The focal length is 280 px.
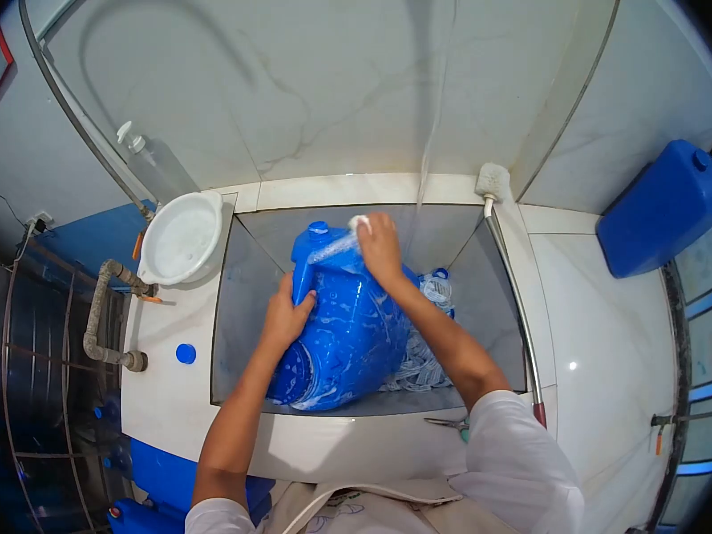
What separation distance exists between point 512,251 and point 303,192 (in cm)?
47.0

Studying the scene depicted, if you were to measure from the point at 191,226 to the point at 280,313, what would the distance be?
0.948 ft

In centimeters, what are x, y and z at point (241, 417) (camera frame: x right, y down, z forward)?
(-14.7, 19.6, 29.4)

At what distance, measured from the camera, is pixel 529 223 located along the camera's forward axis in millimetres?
538

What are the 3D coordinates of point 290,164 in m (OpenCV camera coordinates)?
(-0.145, -0.228, 0.567)

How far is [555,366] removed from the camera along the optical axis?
1.349 ft

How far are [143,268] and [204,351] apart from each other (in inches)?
8.55

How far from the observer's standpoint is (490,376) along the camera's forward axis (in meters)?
0.316

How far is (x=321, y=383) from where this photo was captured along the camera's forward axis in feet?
1.346

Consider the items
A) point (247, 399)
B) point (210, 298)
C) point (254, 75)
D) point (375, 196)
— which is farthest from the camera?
point (375, 196)

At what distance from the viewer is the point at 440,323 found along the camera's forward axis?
369mm

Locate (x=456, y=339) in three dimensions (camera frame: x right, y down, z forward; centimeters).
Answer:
(14.0, 10.0, 35.2)

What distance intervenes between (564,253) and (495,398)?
0.439 meters

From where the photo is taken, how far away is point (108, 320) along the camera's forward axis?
4.228ft

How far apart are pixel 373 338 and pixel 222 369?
1.020 feet

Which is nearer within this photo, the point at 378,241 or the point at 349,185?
the point at 378,241

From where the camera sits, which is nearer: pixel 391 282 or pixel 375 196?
pixel 391 282

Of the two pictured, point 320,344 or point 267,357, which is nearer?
point 267,357

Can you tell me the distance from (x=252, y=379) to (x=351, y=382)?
187 mm

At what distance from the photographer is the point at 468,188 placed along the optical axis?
1.892 ft

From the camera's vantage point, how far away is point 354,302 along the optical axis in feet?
1.515

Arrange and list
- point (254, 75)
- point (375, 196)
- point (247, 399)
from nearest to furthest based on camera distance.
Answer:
1. point (247, 399)
2. point (254, 75)
3. point (375, 196)

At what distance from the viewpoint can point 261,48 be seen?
305 millimetres
